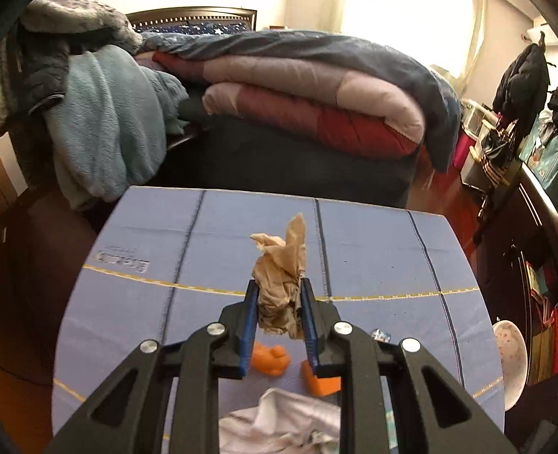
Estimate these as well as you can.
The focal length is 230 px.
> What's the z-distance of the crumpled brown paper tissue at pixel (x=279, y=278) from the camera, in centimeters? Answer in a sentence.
From where the picture was taken, the crumpled brown paper tissue at pixel (x=279, y=278) is about 10.8cm away.
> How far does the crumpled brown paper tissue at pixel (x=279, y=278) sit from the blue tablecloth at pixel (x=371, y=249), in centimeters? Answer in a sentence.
The distance separating the blue tablecloth at pixel (x=371, y=249) and the crumpled brown paper tissue at pixel (x=279, y=278) is roughly 20.8cm.
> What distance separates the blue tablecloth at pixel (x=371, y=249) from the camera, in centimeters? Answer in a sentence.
The estimated depth of the blue tablecloth at pixel (x=371, y=249) from the camera is 27.7cm.
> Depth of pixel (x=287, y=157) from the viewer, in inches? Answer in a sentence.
From the lens, pixel (x=287, y=157) is about 19.9in away.
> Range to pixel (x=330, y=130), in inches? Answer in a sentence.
From the viewpoint of this photo, pixel (x=330, y=130) is 16.2in away.
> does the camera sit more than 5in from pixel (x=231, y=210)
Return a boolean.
true
